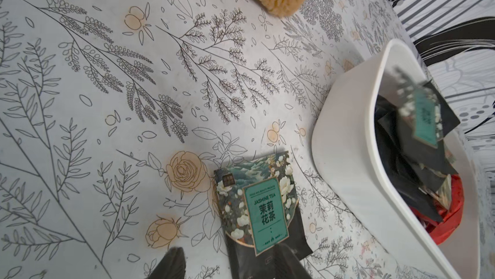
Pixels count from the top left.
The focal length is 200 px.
### Is the lone tea bag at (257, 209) rightward of where the gripper currently is? (Y/N)
Y

### Given the gripper's current pointing direction, how far ahead of the fingertips is the lone tea bag? (Unit: meters)
0.054 meters

